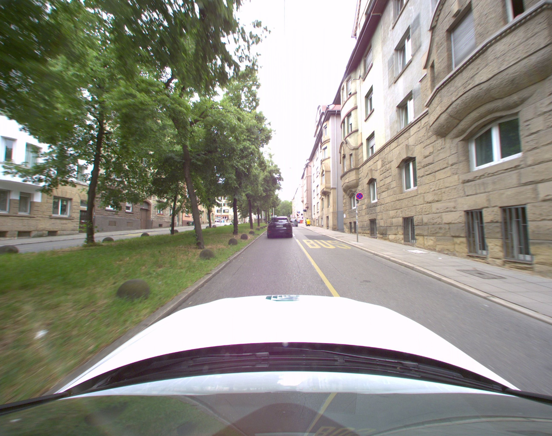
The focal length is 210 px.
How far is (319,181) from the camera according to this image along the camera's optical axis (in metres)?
35.7

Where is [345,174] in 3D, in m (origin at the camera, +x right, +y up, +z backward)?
(5.89, 3.80, -18.55)

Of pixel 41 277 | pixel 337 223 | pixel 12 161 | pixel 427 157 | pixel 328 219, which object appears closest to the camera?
pixel 41 277

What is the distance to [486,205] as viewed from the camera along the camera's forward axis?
6.40 meters

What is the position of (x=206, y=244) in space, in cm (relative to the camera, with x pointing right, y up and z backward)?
(-361, -134, -1022)

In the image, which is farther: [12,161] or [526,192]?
[12,161]

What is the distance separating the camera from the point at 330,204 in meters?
27.4

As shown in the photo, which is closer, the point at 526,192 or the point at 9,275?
the point at 9,275

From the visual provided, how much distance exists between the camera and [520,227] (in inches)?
226

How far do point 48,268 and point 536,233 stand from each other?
1181 cm

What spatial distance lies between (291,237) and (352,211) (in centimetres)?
655

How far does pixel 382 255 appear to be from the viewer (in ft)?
26.8

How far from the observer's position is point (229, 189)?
46.7 ft

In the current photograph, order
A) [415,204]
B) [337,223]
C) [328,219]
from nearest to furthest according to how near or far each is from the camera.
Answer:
[415,204] → [337,223] → [328,219]

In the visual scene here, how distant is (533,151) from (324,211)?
87.3 ft

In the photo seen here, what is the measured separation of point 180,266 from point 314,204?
36.7m

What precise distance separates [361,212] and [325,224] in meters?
14.4

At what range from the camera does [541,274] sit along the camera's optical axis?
5.07m

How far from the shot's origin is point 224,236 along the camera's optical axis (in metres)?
13.9

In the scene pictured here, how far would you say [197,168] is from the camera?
32.4 ft

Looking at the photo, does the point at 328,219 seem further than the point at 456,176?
Yes

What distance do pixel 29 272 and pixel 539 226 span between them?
38.9 feet

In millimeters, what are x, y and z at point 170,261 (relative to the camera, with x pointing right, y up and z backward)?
(-3282, -1333, -6216)
